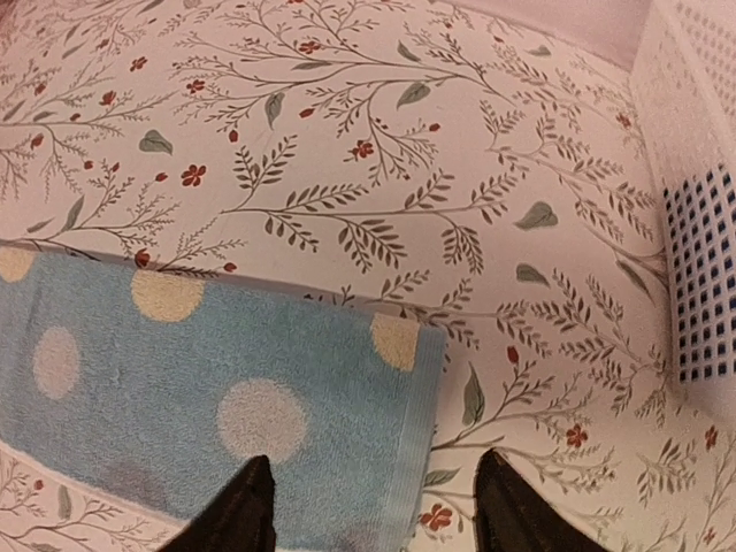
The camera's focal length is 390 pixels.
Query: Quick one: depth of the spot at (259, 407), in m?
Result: ~0.184 m
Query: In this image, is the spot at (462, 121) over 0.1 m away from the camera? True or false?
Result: True
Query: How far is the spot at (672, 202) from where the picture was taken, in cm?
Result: ~20.7 cm
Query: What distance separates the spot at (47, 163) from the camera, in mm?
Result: ~223 mm
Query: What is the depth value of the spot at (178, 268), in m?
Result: ~0.206 m
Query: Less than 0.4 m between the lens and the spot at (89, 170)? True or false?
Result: True
